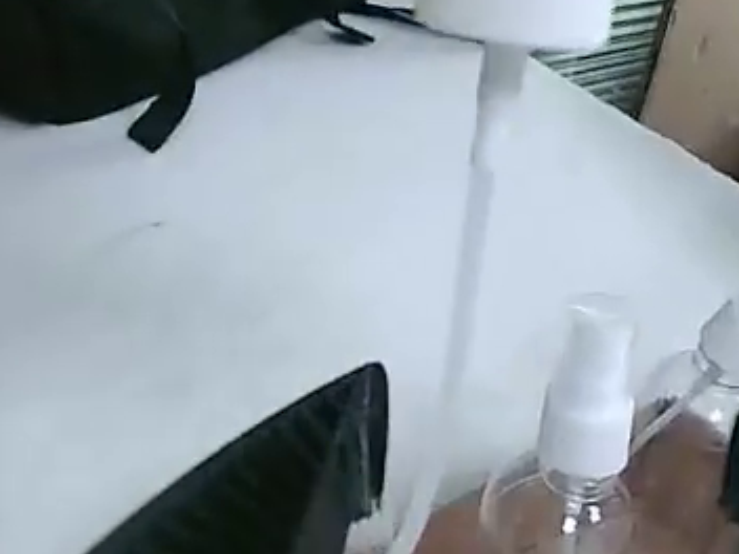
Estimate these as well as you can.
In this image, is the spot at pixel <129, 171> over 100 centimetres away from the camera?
no
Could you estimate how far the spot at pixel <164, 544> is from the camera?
9.6 centimetres
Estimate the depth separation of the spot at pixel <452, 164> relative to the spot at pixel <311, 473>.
45.1 centimetres
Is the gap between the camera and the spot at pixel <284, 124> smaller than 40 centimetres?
no
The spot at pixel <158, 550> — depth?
9.5 centimetres
